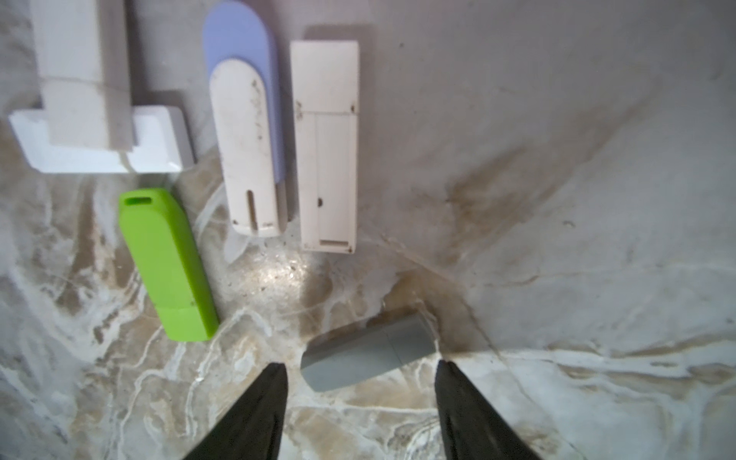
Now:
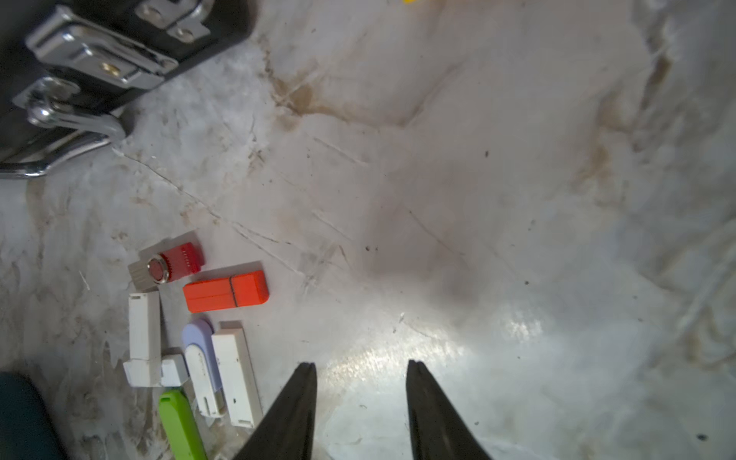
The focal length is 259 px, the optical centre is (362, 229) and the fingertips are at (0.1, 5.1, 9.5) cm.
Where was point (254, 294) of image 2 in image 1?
out of view
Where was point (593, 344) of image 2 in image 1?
out of view
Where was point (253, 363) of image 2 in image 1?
[372, 131]
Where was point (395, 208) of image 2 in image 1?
out of view
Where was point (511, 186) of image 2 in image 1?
out of view
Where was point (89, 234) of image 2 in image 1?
out of view
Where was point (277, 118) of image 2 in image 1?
out of view
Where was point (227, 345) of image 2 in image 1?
[336, 68]
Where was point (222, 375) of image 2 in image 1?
[302, 145]
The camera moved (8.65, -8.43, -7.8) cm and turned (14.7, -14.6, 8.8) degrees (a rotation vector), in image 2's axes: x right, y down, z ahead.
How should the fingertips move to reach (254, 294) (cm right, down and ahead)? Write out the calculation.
In image 1: out of view, so can't triangulate
Depth ≈ 14.0 cm
Right of the camera ≈ -5.9 cm
Down from the camera ≈ 3.3 cm
From the fingertips = (right, down, depth) - fingertips = (-5.9, 3.3, 14.0) - (0.1, 5.1, 9.5) = (-6.0, -1.8, 4.5) cm
Would the fingertips close on that exact spot? no
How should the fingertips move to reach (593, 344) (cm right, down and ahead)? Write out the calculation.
In image 1: out of view, so can't triangulate
Depth ≈ 10.3 cm
Right of the camera ≈ 9.3 cm
Down from the camera ≈ 4.3 cm
From the fingertips = (right, down, depth) - fingertips = (9.3, 4.3, 10.3) - (0.1, 5.1, 9.5) = (9.2, -0.8, 0.8) cm
Would the fingertips close on that exact spot? no
